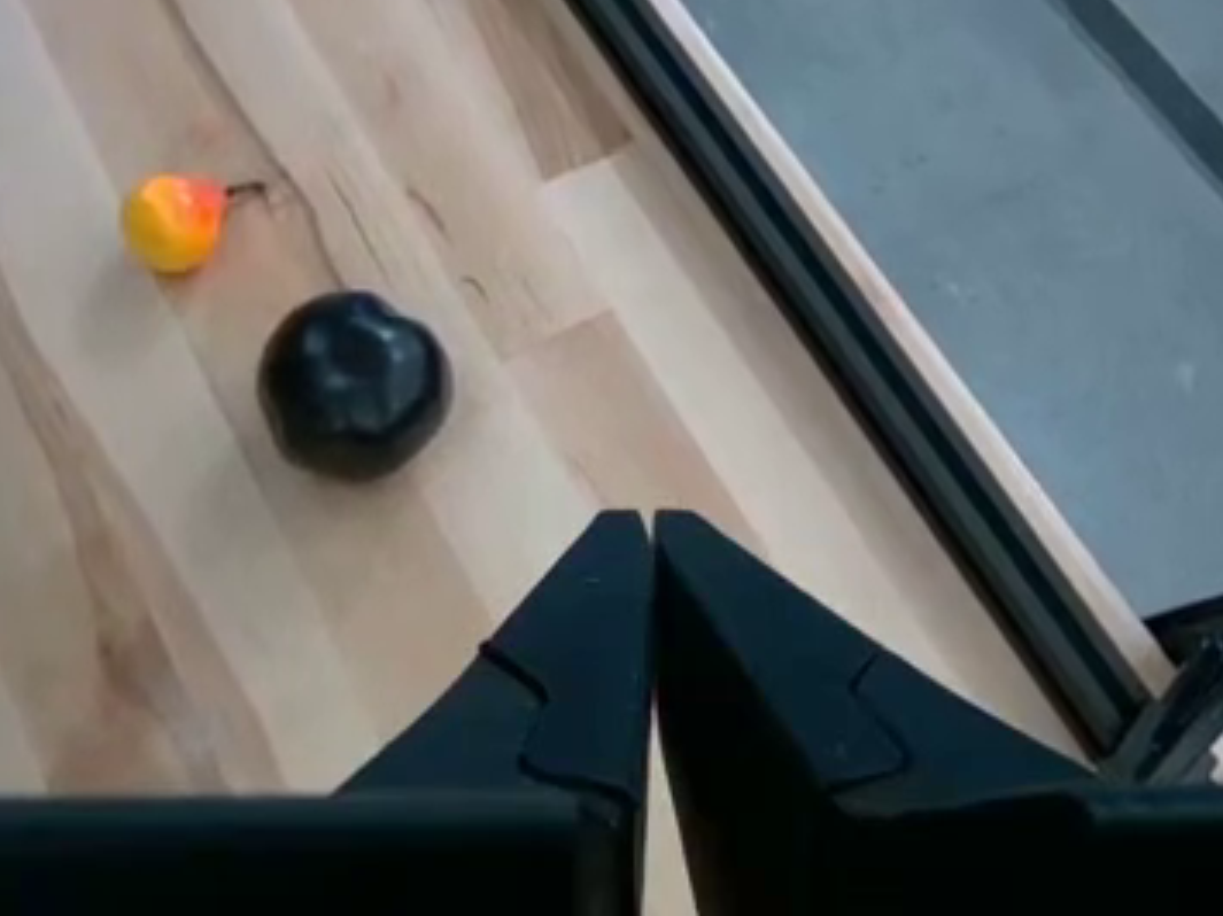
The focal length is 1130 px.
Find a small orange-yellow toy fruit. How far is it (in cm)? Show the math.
Position in the image: (177, 208)
Endpoints: (122, 225), (222, 225)
Apparent size = 222 − 122 = 100 px
True size ≈ 3.1 cm
Distance from the camera = focal length × true size / apparent size = 1130 × 3.1 / 100 = 35.0 cm
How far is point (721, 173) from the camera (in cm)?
39.6
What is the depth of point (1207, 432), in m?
1.380
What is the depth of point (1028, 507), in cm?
36.0
